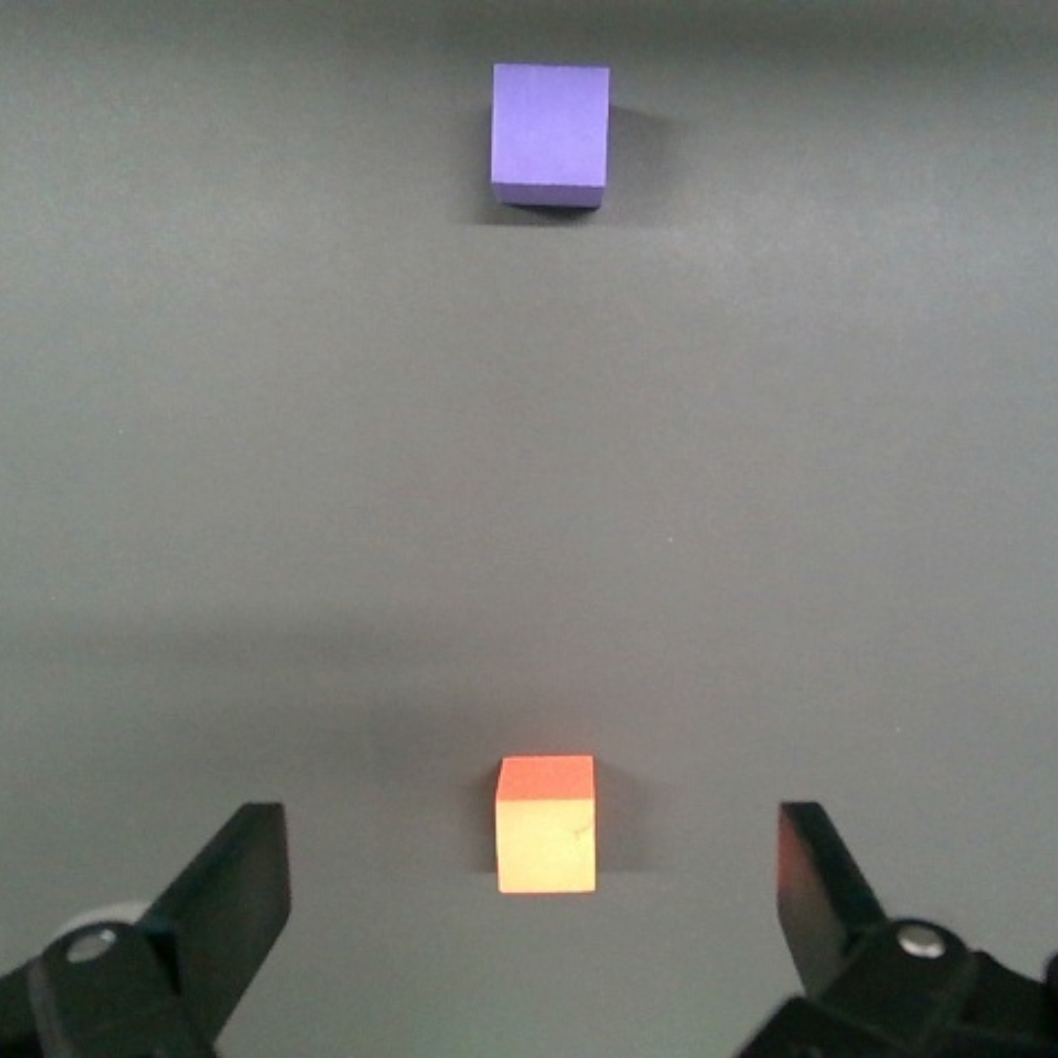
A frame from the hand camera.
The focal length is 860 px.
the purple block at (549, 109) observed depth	0.443m.
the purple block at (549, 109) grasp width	0.059m.
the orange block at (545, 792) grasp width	0.059m.
